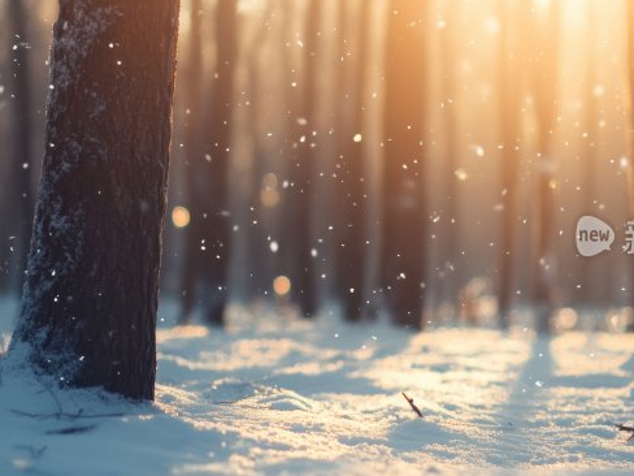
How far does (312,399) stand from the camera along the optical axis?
657 centimetres

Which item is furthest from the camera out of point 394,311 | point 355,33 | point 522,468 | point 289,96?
point 289,96

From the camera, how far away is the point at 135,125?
185 inches

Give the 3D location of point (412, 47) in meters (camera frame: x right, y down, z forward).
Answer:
(1.55, -3.09, 14.07)

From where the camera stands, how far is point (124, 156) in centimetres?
466

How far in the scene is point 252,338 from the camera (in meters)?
13.6

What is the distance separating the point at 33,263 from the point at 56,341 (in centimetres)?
47

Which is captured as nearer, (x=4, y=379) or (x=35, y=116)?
(x=4, y=379)

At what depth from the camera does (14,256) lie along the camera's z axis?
33.4m

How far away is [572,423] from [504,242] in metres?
14.4

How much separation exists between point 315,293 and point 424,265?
264 inches

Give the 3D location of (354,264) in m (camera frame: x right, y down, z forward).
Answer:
(0.70, 0.50, 16.43)

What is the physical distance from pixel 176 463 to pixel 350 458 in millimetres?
808

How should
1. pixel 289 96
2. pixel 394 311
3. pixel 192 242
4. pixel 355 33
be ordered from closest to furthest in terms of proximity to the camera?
pixel 394 311 < pixel 192 242 < pixel 355 33 < pixel 289 96

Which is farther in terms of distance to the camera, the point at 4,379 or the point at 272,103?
the point at 272,103

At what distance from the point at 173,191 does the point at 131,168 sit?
27382mm

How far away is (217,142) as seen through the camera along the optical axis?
1648 cm

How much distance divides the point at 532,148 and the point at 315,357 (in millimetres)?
19550

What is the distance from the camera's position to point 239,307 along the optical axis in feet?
121

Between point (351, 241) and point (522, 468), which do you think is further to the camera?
point (351, 241)

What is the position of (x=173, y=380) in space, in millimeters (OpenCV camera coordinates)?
(-1258, 1248, 7676)

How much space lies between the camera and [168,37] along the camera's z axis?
4814 millimetres

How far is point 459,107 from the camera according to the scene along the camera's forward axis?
2885 cm
